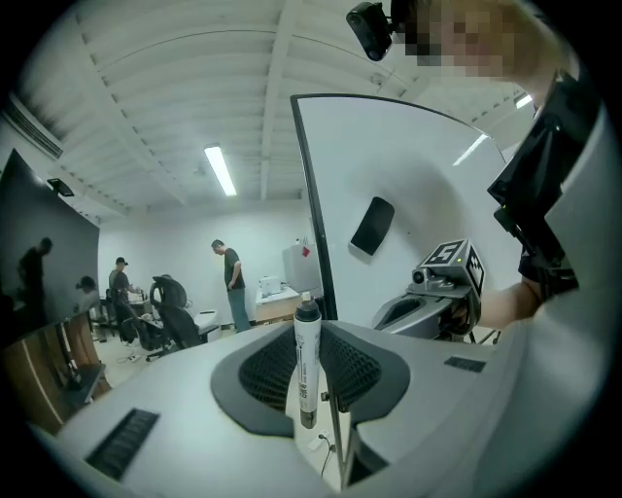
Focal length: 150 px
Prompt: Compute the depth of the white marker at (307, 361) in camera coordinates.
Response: Approx. 10 cm.

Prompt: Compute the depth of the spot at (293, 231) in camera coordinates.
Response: Approx. 325 cm.

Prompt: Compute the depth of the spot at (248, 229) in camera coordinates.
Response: Approx. 298 cm.

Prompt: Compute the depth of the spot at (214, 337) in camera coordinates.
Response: Approx. 214 cm.

